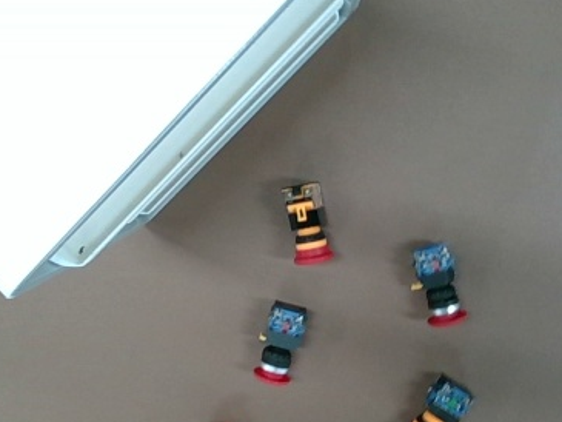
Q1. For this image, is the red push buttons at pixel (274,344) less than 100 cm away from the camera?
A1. yep

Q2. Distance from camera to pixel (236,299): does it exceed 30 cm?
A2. yep

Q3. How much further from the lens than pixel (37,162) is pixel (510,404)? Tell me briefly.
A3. Looks like 30.5 cm.

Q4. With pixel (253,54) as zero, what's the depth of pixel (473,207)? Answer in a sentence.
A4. Pixel (473,207) is farther by 25.2 cm.

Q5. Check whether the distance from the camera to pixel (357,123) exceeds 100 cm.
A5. nope

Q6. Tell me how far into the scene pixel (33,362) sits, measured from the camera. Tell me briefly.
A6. About 61.2 cm.

